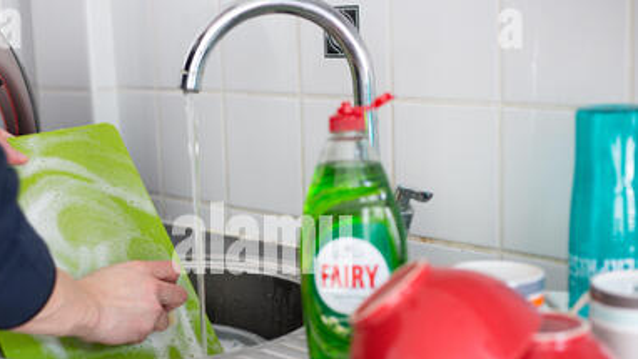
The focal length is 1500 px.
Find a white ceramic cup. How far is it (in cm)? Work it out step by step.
Location: (513, 278)
Endpoints: (458, 264), (543, 289)
Span in the image = √((543 - 458)² + (289 - 264)²) = 89 px
Physical span ≈ 7.0 cm
Distance from the camera = focal length · physical span / span in the image = 1500 · 7.0 / 89 = 118.0 cm
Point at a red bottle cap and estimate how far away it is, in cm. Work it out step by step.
Location: (354, 116)
Endpoints: (331, 127), (391, 96)
Span in the image = √((391 - 331)² + (127 - 96)²) = 68 px
Physical span ≈ 5.5 cm
Distance from the camera = focal length · physical span / span in the image = 1500 · 5.5 / 68 = 121.3 cm
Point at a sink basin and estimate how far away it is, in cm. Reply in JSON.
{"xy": [222, 301], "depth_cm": 170.5}
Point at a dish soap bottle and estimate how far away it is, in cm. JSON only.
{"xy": [344, 236], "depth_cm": 121.3}
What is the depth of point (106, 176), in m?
1.571
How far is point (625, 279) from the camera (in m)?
1.156
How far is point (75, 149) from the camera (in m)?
1.566
